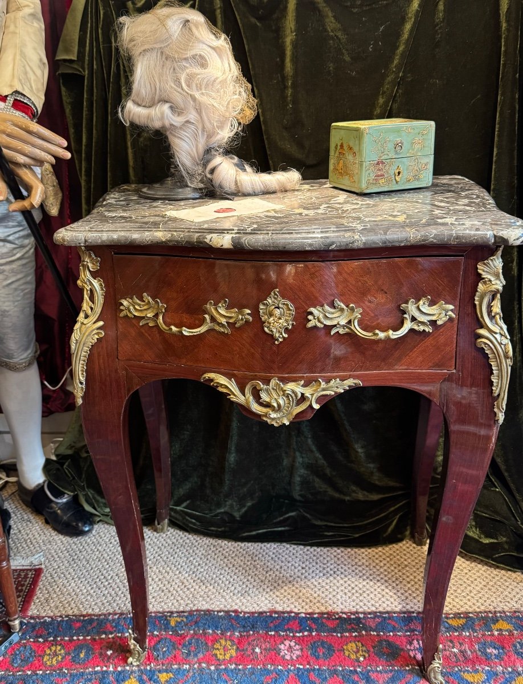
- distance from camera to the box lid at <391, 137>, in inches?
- Approximately 61.6 inches.
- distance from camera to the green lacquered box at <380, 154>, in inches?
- Approximately 61.5 inches.
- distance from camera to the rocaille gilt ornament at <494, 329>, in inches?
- Approximately 55.0 inches.
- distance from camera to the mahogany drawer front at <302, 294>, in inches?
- Approximately 54.5 inches.
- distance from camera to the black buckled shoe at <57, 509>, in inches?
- Approximately 79.5 inches.
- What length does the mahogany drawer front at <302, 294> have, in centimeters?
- Looks like 50.8 centimeters.
